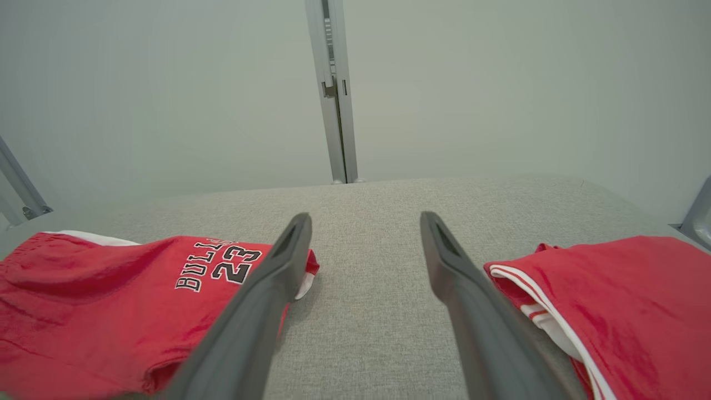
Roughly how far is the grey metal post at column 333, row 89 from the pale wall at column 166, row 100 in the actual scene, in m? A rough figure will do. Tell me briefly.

That's roughly 0.43m.

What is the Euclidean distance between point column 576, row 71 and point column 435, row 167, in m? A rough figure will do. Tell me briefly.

That's roughly 0.38m.

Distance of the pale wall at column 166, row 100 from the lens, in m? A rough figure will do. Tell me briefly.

It's about 0.69m away.

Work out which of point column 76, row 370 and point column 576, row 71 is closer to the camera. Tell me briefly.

Going with point column 76, row 370.

